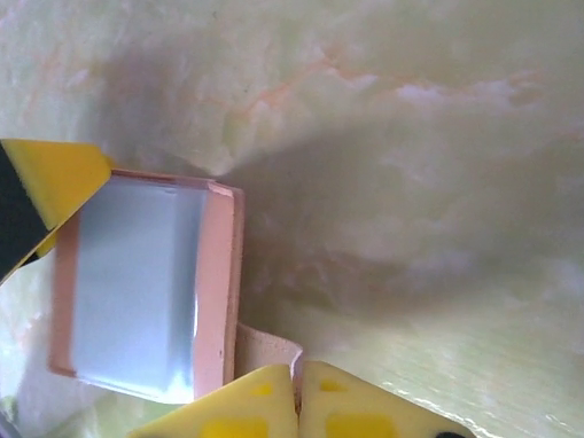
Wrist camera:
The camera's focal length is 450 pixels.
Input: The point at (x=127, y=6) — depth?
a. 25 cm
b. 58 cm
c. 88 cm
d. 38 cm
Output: a.
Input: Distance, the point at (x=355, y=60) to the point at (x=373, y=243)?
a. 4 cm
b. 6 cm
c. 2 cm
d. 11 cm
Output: b.
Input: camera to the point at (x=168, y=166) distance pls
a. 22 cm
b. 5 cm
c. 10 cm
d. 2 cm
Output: a.
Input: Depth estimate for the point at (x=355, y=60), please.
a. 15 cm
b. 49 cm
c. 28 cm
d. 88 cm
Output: a.
